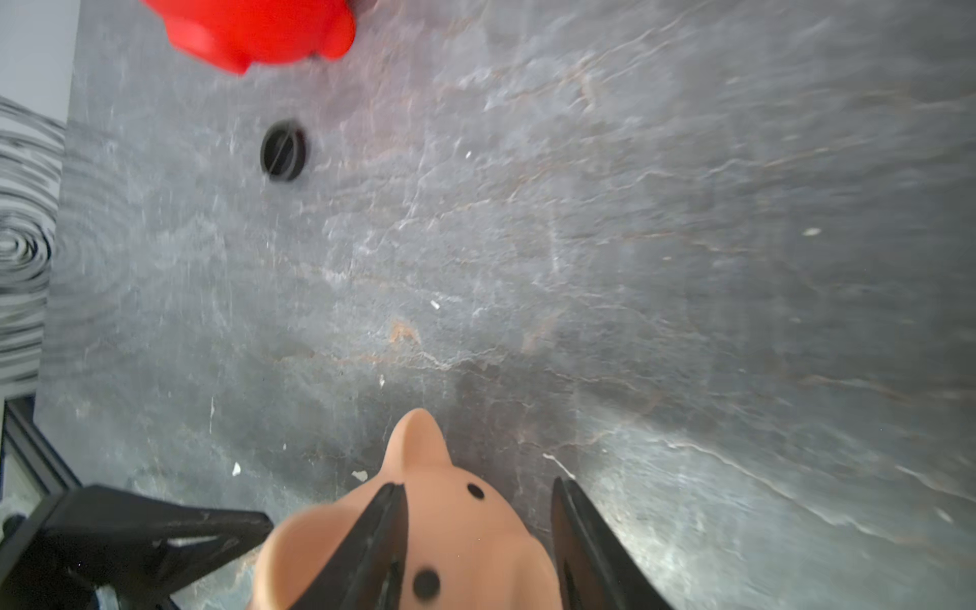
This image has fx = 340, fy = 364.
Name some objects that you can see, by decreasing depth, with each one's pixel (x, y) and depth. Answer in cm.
- black round cap: [283, 150], 21.7 cm
- red piggy bank: [230, 35], 16.0 cm

